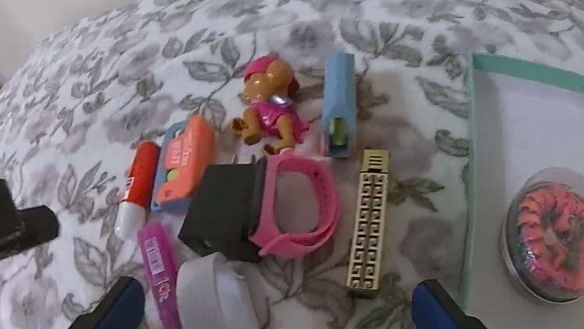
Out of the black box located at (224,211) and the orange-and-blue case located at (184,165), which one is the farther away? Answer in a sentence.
Given the black box located at (224,211) and the orange-and-blue case located at (184,165), the farther one from the lens is the orange-and-blue case.
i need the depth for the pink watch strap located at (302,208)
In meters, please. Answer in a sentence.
The distance between the lens and the pink watch strap located at (302,208) is 0.195 m.
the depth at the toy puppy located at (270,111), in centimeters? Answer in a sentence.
The distance from the camera to the toy puppy located at (270,111) is 21.1 cm.
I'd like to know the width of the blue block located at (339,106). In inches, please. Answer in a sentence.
The blue block located at (339,106) is approximately 0.8 in in width.
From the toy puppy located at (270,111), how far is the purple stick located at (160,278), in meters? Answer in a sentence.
Between the toy puppy located at (270,111) and the purple stick located at (160,278), the distance is 0.124 m.
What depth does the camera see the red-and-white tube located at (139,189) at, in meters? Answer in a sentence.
The red-and-white tube located at (139,189) has a depth from the camera of 0.215 m.
